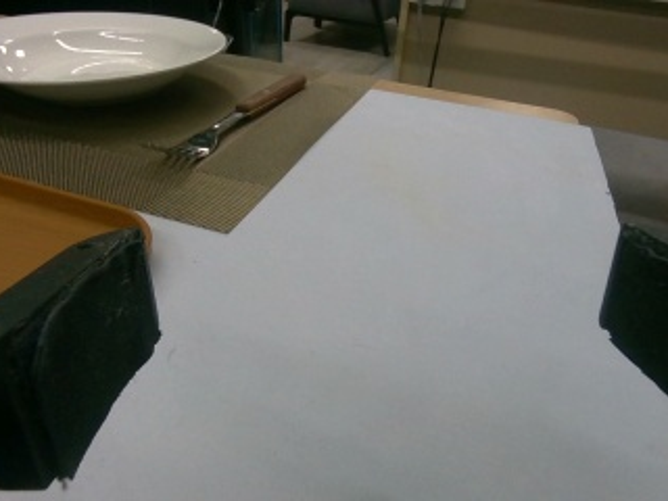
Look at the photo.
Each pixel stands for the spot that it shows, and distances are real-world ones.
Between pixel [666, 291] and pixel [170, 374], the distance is fifteen centimetres.
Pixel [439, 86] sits one hundred forty-seven centimetres from the camera.
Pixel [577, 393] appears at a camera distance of sixteen centimetres.
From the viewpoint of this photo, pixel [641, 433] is fifteen centimetres away.
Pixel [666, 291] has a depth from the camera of seven centimetres.
